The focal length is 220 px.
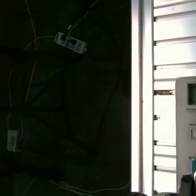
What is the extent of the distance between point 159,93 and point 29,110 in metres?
1.133

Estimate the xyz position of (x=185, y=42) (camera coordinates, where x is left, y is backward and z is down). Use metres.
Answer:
(-0.128, -0.319, -0.082)

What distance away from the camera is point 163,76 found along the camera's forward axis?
1.069ft

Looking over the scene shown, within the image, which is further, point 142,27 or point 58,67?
point 58,67

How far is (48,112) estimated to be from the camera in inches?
50.99

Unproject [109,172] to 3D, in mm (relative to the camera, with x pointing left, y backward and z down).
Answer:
(-61, -1137, 390)

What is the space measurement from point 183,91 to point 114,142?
0.861 m

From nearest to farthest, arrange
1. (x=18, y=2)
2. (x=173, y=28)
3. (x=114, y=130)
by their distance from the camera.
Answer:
1. (x=173, y=28)
2. (x=114, y=130)
3. (x=18, y=2)

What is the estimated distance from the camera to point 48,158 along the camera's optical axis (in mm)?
1282

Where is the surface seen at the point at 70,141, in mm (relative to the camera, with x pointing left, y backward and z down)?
(153, -1235, 247)

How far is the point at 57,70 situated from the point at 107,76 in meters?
0.318

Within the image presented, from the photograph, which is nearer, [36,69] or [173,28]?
[173,28]

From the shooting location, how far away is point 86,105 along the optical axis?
1.211 m

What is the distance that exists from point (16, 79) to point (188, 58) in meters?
1.244

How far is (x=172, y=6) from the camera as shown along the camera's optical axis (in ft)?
1.078

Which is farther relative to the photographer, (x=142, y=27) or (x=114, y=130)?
(x=114, y=130)

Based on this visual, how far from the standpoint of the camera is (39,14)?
1353mm

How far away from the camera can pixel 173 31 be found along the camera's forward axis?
0.326 metres

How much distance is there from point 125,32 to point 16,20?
735mm

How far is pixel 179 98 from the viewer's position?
30.8 centimetres

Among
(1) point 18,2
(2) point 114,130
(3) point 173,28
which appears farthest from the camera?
(1) point 18,2

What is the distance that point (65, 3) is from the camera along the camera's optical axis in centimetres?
129.9

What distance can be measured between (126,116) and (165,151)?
0.795 metres
